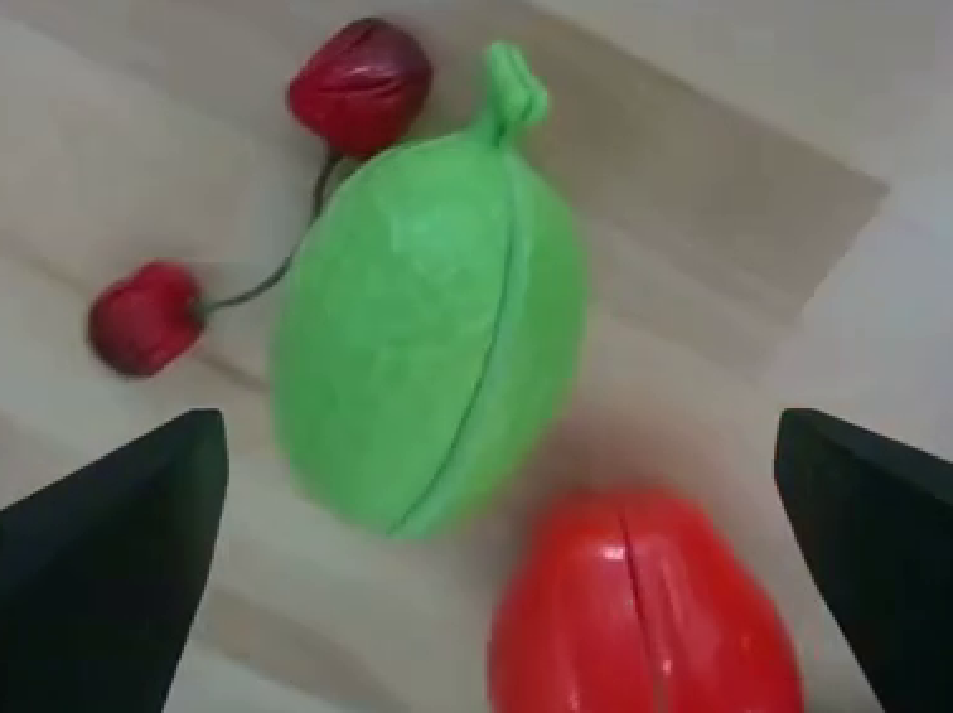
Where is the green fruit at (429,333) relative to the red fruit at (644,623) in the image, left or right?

Left.

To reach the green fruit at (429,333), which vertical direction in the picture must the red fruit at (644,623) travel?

Up.

